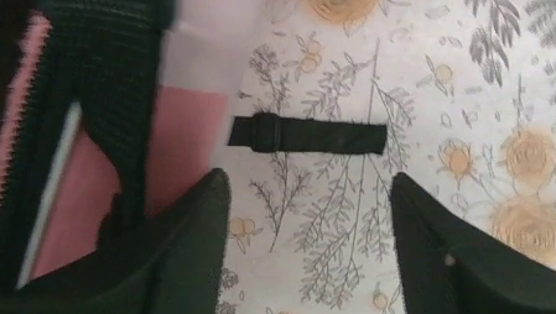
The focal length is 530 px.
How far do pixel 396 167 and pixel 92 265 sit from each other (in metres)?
0.231

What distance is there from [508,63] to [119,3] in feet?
0.795

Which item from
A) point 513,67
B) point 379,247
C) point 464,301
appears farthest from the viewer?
point 379,247

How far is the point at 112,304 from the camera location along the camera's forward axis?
70 millimetres

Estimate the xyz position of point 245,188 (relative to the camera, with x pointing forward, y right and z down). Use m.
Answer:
(0.323, -0.018, 0.018)

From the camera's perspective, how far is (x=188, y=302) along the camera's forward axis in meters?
0.109

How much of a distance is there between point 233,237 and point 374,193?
8.9 cm

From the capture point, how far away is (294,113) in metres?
0.313

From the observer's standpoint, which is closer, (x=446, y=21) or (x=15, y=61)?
(x=15, y=61)

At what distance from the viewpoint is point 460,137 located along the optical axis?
28.6 cm

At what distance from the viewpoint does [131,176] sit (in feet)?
0.354

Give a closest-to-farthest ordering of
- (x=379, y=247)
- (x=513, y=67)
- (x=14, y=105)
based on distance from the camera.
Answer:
(x=14, y=105)
(x=513, y=67)
(x=379, y=247)

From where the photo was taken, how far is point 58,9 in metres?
0.092

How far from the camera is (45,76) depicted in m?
0.099

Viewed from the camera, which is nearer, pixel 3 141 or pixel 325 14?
pixel 3 141

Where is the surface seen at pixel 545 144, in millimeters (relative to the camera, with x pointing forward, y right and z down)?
(274, 143, -7)

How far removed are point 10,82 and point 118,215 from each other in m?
0.033

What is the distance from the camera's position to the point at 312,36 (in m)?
0.308

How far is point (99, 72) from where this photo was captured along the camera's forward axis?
97 mm

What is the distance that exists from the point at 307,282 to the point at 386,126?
101 mm

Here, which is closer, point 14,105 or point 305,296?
point 14,105

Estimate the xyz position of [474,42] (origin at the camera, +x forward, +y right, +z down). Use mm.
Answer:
(282, 109, -63)

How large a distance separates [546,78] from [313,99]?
0.422 ft
